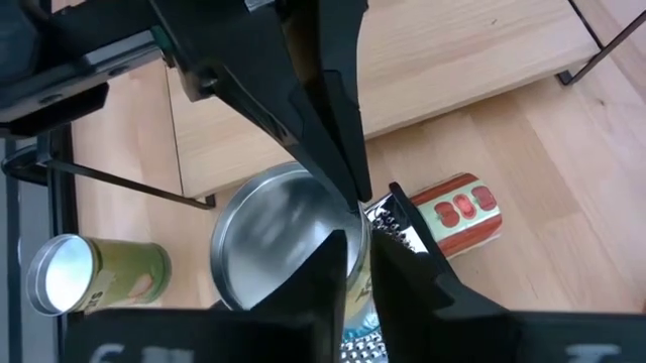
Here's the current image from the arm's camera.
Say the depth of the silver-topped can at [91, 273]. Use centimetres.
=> Approximately 27.0 cm
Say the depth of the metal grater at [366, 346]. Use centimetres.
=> Approximately 23.8 cm
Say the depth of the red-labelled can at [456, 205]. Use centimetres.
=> Approximately 24.8 cm
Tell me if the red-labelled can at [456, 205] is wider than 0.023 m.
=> Yes
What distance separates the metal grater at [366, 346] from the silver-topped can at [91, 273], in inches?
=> Approximately 9.2 in
